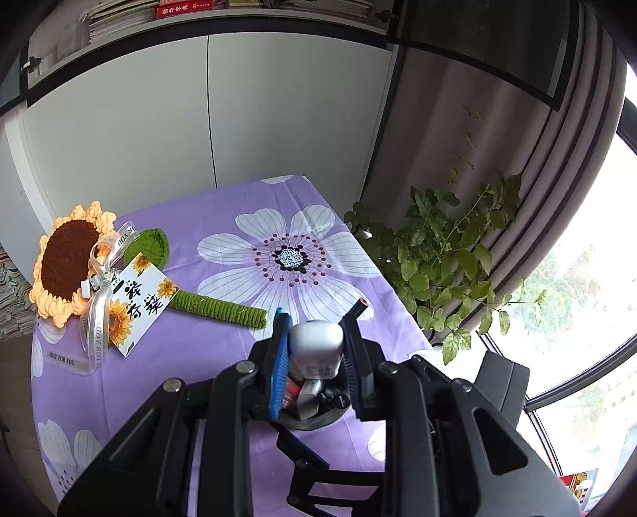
> Which one is more in the foreground, the surface at column 308, row 309 or the surface at column 433, row 241?
the surface at column 308, row 309
> I'd like the distance from the camera to the surface at column 220, row 319. In centimetres, please.
25.4cm
> The surface at column 363, row 168 vs the surface at column 165, row 260: is the first one nearer the camera? (yes/no)
no
> Give an estimate of the distance between the surface at column 308, row 309 and the surface at column 433, row 241. In centimetres, please.
40.5cm
> I'm checking: the surface at column 282, row 468 further than 30cm from the camera? (yes/no)
no
> If I'm looking through this camera, how far away is the surface at column 204, row 145 in centimetres?
52.1cm
